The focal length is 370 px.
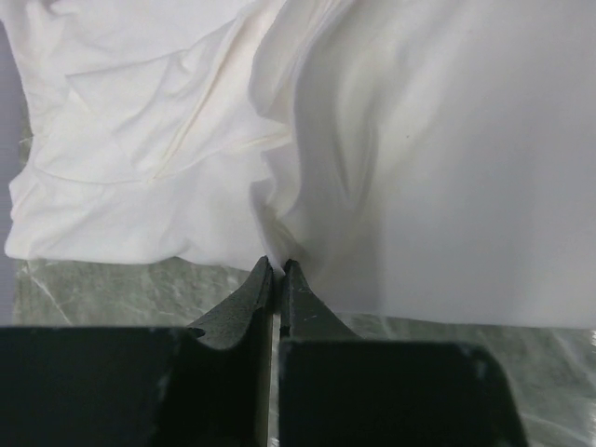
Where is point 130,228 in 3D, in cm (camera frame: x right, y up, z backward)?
(-11.7, -0.2, -25.6)

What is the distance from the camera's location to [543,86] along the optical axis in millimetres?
160

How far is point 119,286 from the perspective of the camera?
0.924ft

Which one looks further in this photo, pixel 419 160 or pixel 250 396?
pixel 419 160

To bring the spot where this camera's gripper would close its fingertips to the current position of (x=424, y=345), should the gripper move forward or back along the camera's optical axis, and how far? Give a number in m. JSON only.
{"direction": "back", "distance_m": 0.116}

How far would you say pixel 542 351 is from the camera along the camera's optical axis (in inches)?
6.80

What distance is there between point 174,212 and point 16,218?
0.566 ft

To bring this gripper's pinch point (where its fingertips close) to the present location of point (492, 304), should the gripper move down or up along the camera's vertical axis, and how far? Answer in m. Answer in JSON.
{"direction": "down", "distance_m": 0.021}

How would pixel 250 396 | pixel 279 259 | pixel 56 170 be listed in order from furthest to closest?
pixel 56 170
pixel 279 259
pixel 250 396

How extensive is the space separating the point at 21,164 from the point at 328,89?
31.2 centimetres

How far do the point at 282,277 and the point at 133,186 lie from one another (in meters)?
0.179

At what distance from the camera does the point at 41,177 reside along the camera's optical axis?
0.972 feet

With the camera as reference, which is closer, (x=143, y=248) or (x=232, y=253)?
(x=232, y=253)

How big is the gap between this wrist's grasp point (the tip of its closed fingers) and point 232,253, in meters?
0.082

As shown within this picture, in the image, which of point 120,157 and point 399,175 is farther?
point 120,157

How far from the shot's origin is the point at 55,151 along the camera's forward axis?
290 millimetres

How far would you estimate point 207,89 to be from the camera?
0.232 m

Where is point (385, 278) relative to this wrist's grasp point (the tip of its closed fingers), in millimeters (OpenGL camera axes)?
(53, -10, -44)

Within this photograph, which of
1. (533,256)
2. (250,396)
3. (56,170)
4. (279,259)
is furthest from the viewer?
(56,170)

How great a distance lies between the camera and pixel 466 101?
172mm

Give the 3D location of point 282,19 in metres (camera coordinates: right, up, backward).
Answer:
(-0.007, 0.097, -0.170)

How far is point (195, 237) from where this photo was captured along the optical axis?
0.232 metres

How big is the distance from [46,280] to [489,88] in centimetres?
36.1

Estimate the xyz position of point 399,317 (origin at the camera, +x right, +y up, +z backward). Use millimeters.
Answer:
(55, -49, -195)

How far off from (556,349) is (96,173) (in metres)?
0.310

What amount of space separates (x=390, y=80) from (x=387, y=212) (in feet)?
0.215

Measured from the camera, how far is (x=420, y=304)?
0.622 ft
